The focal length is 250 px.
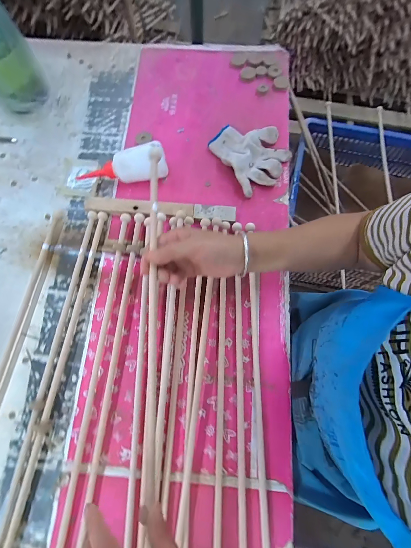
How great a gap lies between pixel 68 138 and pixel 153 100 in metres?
0.211

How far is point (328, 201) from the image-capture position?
1.089m

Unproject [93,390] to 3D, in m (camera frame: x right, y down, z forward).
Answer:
(-0.187, 0.199, 0.401)

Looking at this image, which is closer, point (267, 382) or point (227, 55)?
point (267, 382)

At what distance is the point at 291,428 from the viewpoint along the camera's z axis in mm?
374

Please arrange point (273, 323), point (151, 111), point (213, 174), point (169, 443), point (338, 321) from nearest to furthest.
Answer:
point (338, 321), point (169, 443), point (273, 323), point (213, 174), point (151, 111)

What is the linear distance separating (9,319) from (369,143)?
117.5 centimetres

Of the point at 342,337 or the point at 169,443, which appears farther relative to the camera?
the point at 169,443

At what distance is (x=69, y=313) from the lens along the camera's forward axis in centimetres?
45.0

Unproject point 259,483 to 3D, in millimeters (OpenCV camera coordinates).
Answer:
(82, 319, 342)

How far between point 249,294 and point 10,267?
455 mm

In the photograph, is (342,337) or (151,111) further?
(151,111)

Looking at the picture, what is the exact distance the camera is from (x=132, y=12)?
1449mm

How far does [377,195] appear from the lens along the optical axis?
1.133 meters

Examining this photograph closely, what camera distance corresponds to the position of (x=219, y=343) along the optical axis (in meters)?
0.425

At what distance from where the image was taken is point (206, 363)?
16.23 inches

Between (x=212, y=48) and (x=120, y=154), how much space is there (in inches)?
14.80

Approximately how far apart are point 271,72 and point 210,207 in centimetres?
38.1

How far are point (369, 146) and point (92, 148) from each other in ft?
2.998

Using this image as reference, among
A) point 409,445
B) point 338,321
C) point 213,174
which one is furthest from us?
point 213,174

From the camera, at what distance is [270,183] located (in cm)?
52.9

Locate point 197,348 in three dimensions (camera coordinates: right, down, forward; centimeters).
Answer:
(-1.4, 13.5, 42.4)

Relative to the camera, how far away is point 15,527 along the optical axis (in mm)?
328
